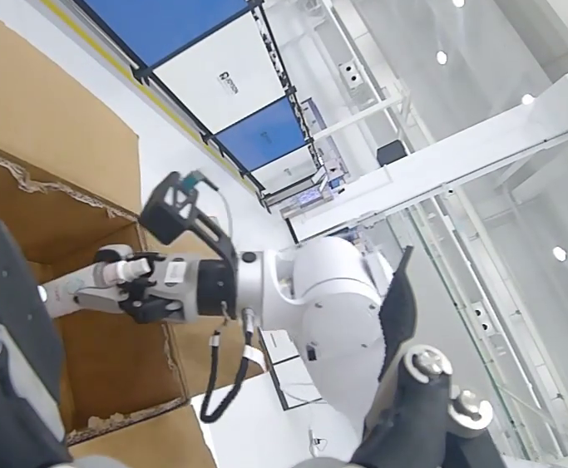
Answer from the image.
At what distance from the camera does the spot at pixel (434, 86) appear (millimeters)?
6229 mm
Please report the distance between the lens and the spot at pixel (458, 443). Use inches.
3.4 in
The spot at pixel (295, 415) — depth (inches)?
133.4 in
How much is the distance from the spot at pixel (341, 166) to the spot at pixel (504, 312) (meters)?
3.181 m
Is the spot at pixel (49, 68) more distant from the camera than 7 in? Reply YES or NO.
YES
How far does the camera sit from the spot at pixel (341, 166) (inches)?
263.7 in
